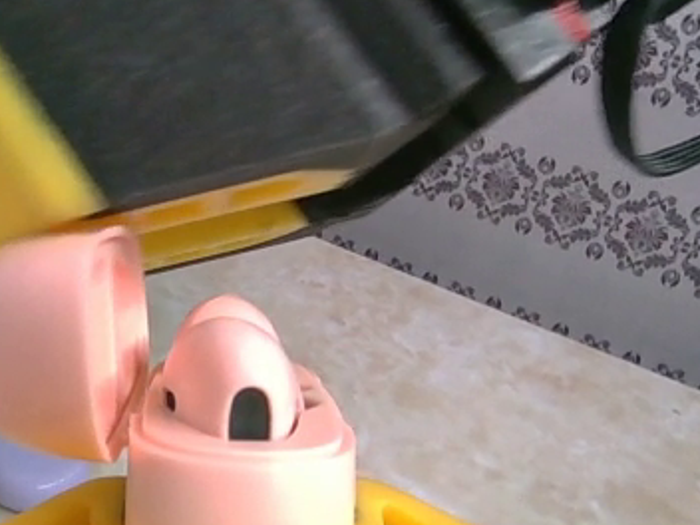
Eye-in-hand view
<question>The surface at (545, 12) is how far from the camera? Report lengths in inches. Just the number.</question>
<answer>3.9</answer>
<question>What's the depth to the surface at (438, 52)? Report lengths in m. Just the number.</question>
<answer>0.093</answer>
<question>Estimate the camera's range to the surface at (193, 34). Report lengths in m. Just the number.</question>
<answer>0.084</answer>
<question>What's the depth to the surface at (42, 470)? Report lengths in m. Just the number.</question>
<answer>0.333</answer>
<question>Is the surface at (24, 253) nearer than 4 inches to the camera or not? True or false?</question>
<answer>True.</answer>
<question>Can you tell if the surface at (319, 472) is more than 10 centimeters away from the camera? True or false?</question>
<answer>False.</answer>
